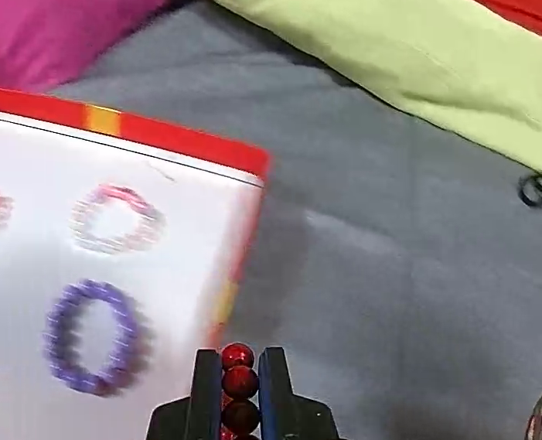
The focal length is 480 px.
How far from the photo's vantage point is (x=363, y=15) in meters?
0.446

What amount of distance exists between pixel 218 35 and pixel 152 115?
175 mm

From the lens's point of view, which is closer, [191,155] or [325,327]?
[325,327]

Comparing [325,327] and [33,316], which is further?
[325,327]

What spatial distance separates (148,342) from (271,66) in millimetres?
347

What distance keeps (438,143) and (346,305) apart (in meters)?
0.256

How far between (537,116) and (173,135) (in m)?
0.420

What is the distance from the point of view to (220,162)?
331 mm

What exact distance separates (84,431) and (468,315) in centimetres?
25.0

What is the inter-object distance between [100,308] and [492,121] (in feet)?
1.484

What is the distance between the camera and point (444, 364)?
269 millimetres

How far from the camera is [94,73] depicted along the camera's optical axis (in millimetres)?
421

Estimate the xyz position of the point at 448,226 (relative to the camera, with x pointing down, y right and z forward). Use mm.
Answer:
(5, 144, 369)

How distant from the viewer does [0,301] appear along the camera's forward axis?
229 millimetres

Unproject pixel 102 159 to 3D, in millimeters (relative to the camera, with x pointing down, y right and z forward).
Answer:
(-44, -121, 326)

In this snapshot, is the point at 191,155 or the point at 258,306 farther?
the point at 191,155

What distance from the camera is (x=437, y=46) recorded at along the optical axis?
45.8 cm

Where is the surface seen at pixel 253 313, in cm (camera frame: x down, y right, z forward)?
(5.3, -1.0, 26.6)

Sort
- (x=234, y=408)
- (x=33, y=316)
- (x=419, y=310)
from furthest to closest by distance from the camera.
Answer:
1. (x=419, y=310)
2. (x=33, y=316)
3. (x=234, y=408)

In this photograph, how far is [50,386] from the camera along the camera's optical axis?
20.4 cm

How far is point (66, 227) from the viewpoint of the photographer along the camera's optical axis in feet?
0.901

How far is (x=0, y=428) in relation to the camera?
0.602ft

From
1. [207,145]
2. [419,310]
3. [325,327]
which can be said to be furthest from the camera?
[207,145]
